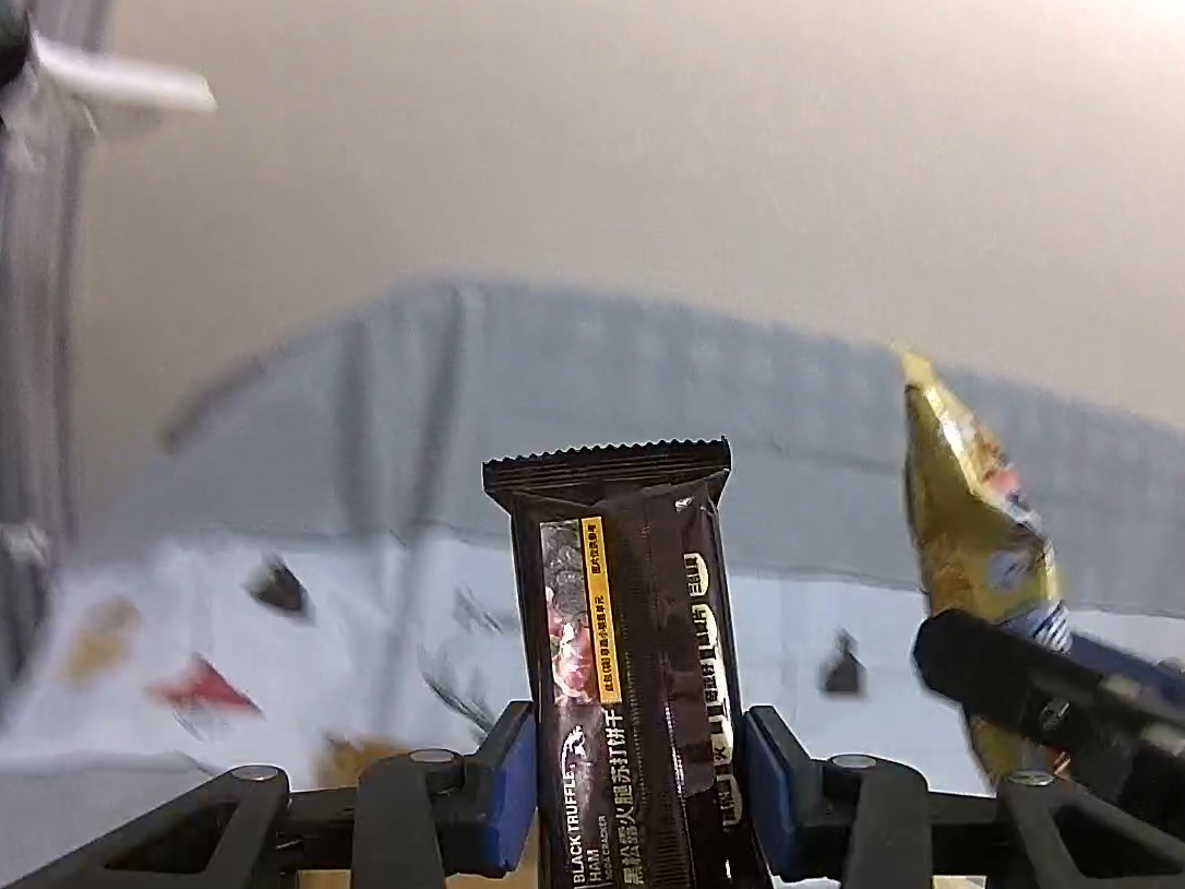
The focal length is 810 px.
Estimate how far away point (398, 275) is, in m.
0.903
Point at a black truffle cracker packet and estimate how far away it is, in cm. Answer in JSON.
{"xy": [632, 671], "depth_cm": 14.4}
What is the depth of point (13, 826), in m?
0.333
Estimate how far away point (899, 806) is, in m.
0.090
